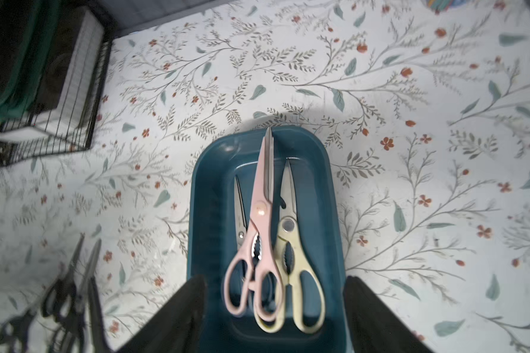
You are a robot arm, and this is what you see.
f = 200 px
Prompt: Tell me whether the black-handled scissors @ <70, 333> is above or below the gripper axis in the wrist view, and how far. Answer in cm. A rough figure will do.
Response: 25 cm down

Prompt: Gripper needs to go left or right to reach the black-handled scissors @ <70, 333>?
Response: left

Prompt: What forward advance puts the fingertips level with the black-handled scissors @ <70, 333>? Answer in cm. A rough figure will do.
Response: around 11 cm

